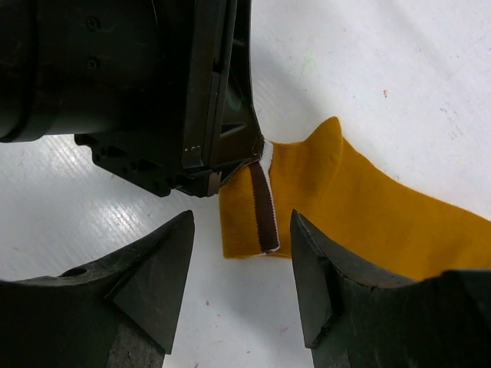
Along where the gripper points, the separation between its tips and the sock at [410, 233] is 3 cm.
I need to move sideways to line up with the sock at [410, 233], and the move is 12 cm to the right.
